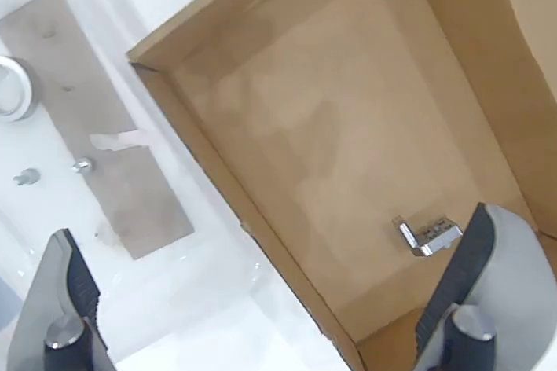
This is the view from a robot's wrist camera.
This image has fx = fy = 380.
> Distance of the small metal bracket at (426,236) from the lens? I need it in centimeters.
32.1 cm from the camera.
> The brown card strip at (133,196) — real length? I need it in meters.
I make the brown card strip at (133,196) about 0.218 m.
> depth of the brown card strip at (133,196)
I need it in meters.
I'd say 0.316 m.
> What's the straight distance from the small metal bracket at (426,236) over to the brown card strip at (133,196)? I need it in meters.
Around 0.250 m.
